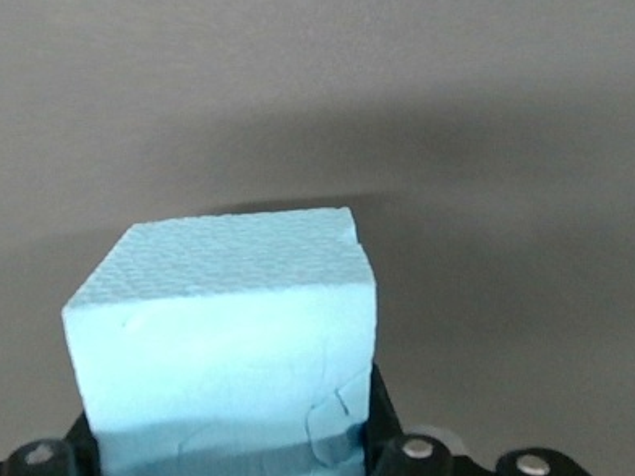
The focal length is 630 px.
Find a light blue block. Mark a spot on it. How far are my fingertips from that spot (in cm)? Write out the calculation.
Where the fingertips would meet: at (247, 422), depth ≈ 16.4 cm
Light blue block: at (222, 331), depth ≈ 11.9 cm
Forward = object depth - fingertip depth = 11.9 - 16.4 = -4.5 cm
Right of the fingertips ≈ -0.2 cm
Down from the fingertips ≈ -3.5 cm
Total distance = √(forward² + right² + down²) = √((-4.5)² + (-0.2)² + (-3.5)²) = 5.7 cm
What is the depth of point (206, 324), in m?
0.118
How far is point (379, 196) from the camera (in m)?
0.218
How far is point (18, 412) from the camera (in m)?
0.238
